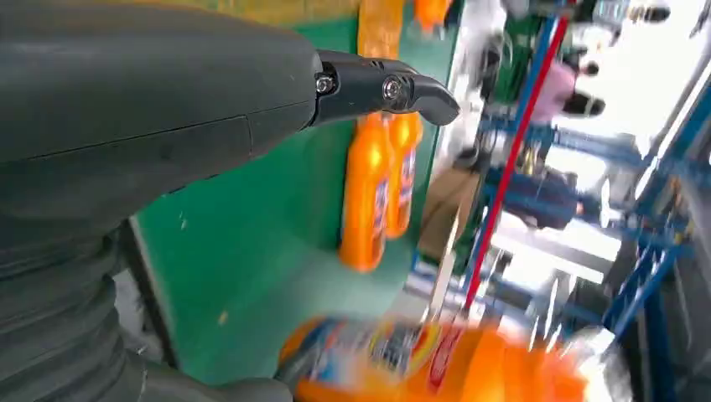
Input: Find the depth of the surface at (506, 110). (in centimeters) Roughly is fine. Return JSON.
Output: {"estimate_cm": 208}
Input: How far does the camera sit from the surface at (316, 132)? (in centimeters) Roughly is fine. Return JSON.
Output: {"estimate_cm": 47}
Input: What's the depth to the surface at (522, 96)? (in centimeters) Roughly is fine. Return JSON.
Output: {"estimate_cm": 202}
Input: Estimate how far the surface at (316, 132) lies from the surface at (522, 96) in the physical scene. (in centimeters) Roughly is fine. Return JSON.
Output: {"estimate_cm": 190}
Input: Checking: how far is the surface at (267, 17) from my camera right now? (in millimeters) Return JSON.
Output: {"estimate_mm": 342}
